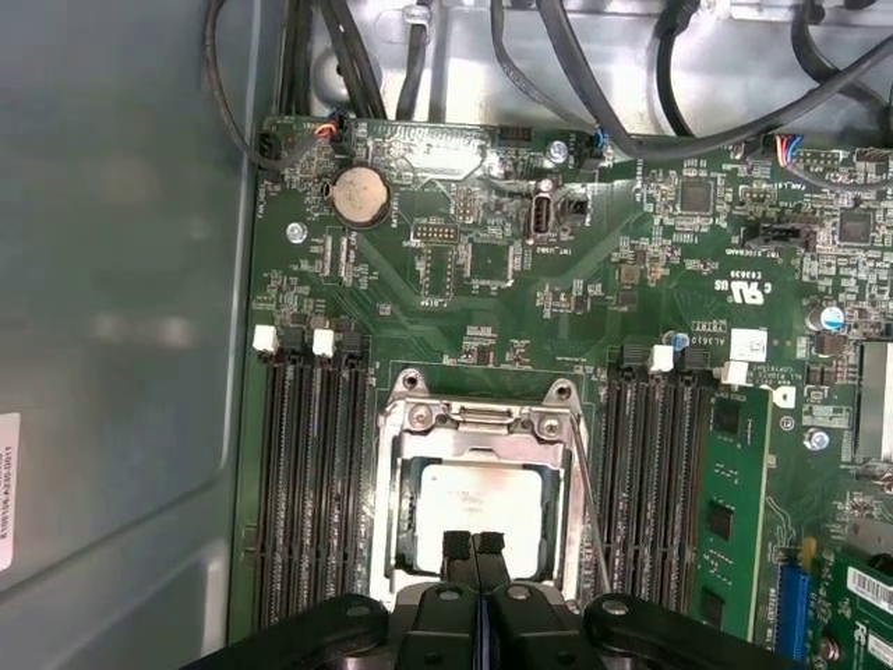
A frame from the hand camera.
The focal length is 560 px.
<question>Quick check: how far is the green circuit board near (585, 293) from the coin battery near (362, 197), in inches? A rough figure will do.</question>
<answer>Estimated: 3 inches.</answer>
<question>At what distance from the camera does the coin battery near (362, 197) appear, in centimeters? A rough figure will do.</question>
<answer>Its depth is about 20 centimeters.</answer>
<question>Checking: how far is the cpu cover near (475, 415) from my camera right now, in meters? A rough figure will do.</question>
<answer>It's 0.20 meters away.</answer>
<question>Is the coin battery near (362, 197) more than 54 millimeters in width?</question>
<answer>No.</answer>
